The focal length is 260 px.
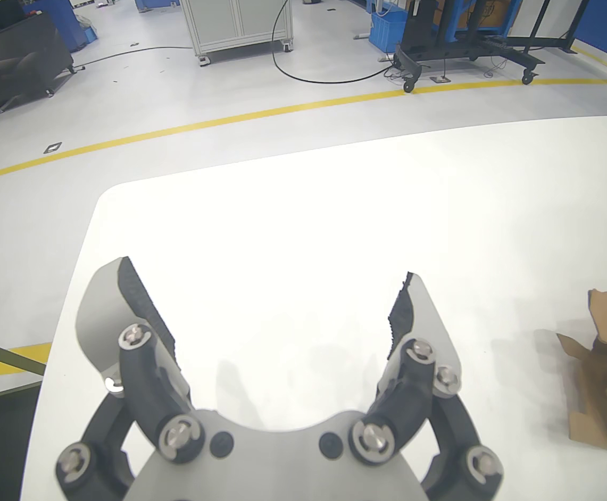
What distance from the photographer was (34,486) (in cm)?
14.1

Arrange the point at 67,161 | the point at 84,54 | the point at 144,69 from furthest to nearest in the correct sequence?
1. the point at 84,54
2. the point at 144,69
3. the point at 67,161

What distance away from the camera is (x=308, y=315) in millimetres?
226

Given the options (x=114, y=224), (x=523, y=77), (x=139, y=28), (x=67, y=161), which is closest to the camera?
(x=114, y=224)

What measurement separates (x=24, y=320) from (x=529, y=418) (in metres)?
1.528

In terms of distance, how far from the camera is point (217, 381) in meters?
0.192

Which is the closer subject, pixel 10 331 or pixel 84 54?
pixel 10 331

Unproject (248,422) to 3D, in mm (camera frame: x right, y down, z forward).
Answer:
(-40, 127, 176)

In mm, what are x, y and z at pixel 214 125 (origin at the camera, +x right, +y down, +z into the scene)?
(-627, -879, 1768)

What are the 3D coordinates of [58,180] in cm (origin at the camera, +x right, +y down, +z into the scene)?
(-160.2, -46.9, 149.0)

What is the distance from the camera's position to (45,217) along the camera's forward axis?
1275 mm

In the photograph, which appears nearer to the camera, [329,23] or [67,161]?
[67,161]

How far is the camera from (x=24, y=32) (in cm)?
201.3

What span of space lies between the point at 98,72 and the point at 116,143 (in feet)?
6.903

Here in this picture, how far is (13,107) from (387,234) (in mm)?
4319

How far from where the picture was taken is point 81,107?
220.1cm

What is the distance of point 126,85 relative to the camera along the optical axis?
2.437 meters

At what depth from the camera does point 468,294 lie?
0.793ft

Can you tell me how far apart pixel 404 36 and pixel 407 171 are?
7.001ft

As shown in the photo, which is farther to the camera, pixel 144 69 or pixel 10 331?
pixel 144 69

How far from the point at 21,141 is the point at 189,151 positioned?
1.793 meters

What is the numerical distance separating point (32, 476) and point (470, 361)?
1.164 feet

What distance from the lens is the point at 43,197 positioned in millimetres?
1392
